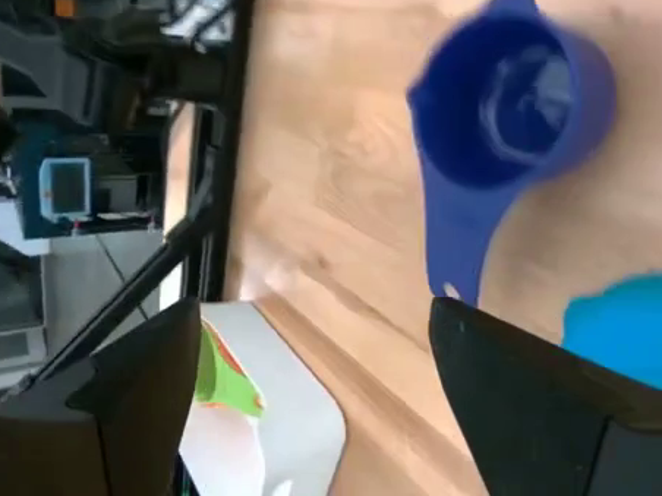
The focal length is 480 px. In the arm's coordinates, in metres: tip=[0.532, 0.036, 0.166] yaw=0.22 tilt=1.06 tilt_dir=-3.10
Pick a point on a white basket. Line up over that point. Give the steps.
White basket: pixel (287, 407)
Where the gripper would land: (647, 242)
Gap right in the picture ≈ -0.183 m
Gap up in the picture ≈ -0.153 m
Picture right, in the arm's axes = (cos(yaw), sin(yaw)) = (cos(0.22), sin(0.22)) = (0.976, 0.218)
Picture up, in the arm's axes = (-sin(yaw), cos(yaw)) = (-0.218, 0.976)
Move = gap right × picture right + gap up × picture up = -0.183 × (0.976, 0.218) + (-0.153) × (-0.218, 0.976) = (-0.145, -0.189) m
Target = tip + move = (0.532, 0.036) + (-0.145, -0.189) = (0.387, -0.153) m
Length of the move = √((-0.145)² + (-0.189)²) = 0.238 m
Lined up already (within 0.02 m)? 0.238 ≥ 0.02, so no
